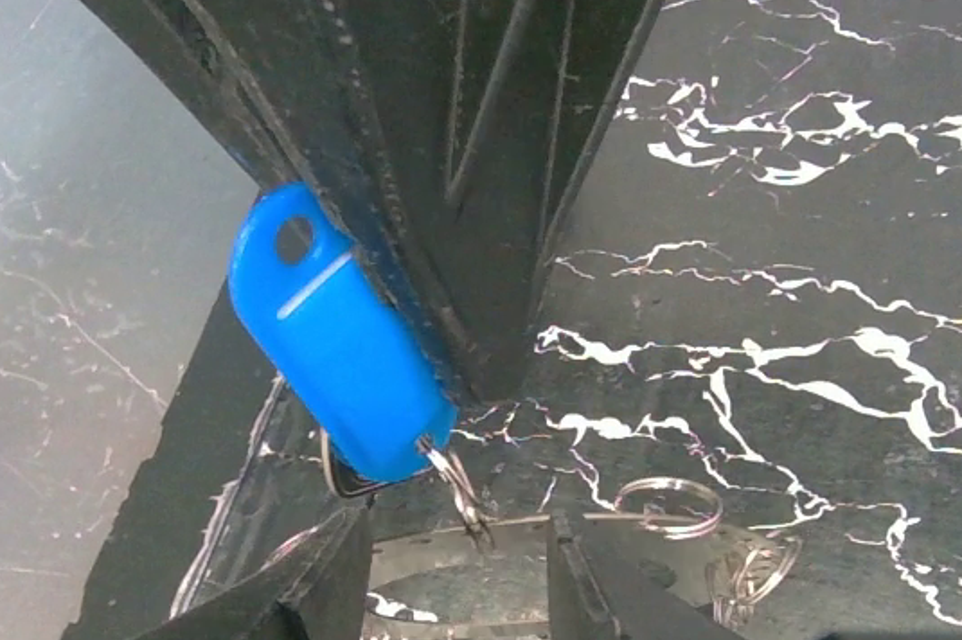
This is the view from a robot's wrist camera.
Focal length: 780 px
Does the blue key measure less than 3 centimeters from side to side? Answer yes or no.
yes
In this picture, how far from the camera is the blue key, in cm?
10.0 centimeters
